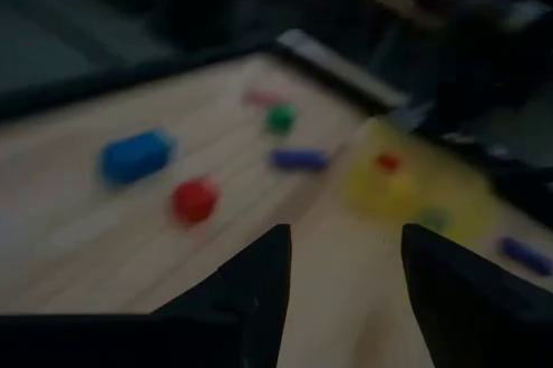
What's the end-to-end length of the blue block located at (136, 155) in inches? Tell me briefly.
Best guess, 2.6 inches.

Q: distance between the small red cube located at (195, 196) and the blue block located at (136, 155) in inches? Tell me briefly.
The distance is about 2.8 inches.

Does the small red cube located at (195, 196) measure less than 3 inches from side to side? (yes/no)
yes

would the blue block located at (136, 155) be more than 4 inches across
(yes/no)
no

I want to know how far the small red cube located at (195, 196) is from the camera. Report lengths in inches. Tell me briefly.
I'd estimate 12.9 inches.

